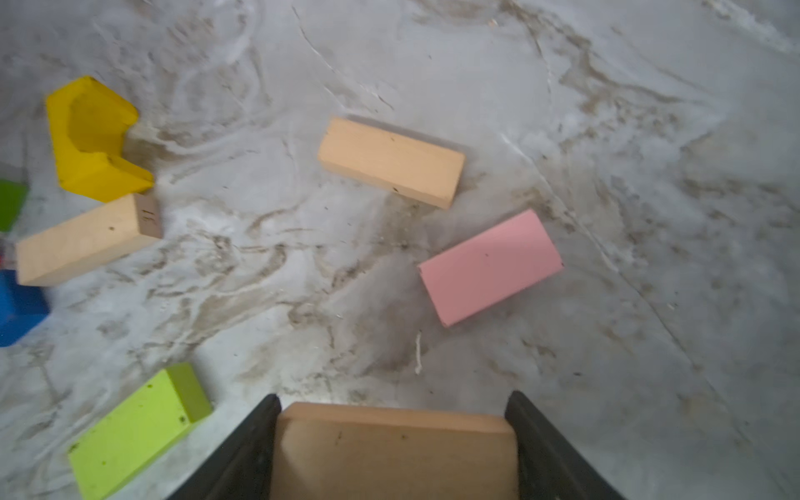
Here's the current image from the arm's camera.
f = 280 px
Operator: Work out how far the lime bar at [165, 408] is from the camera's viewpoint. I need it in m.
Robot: About 0.133 metres.
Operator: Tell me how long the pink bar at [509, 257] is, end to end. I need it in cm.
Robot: Maybe 5.9 centimetres.
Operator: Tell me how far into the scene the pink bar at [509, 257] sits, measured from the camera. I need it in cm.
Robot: I'd estimate 12.8 centimetres.
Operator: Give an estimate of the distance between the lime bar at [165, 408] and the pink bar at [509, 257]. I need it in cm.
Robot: I'd say 17.5 centimetres.
